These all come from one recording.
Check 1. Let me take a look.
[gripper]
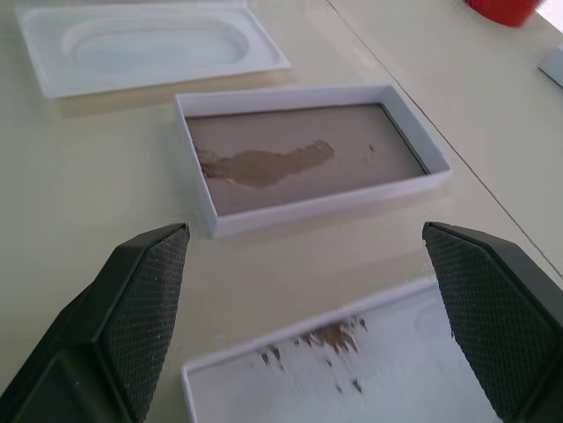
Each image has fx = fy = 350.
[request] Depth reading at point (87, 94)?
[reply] Maybe 24.1 centimeters.
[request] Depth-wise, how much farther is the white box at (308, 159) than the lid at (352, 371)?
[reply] It's 7.6 centimeters farther away.
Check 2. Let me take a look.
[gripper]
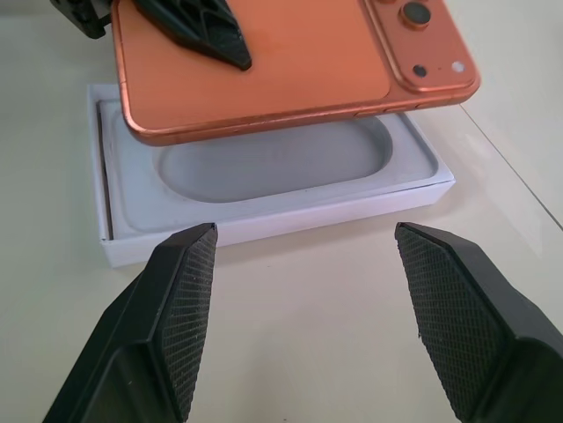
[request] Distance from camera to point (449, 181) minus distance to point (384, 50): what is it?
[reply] 3.6 centimeters farther.
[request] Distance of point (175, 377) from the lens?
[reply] Looks like 6.4 centimeters.
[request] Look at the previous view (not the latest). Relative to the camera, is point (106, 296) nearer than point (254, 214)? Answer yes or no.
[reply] Yes
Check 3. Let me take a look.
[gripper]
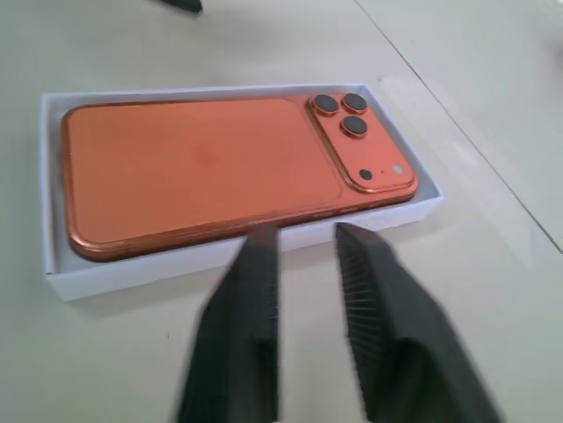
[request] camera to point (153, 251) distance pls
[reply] I'd say 13.5 centimeters.
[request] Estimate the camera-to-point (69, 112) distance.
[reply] Maybe 15.7 centimeters.
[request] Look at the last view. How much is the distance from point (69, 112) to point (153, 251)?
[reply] My estimate is 7.9 centimeters.
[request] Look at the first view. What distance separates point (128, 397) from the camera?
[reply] 6.3 centimeters.
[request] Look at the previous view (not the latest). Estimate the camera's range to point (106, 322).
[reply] It's about 6.1 centimeters away.
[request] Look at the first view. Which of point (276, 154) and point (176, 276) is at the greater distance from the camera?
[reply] Point (276, 154) sits farther back.
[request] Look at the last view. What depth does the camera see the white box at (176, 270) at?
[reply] Around 14.6 centimeters.
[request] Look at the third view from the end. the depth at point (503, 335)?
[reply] Its depth is about 6.7 centimeters.
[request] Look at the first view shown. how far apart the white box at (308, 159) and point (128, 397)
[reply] The distance is about 21.2 centimeters.
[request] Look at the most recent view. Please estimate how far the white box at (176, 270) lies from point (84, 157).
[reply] About 6.1 centimeters.
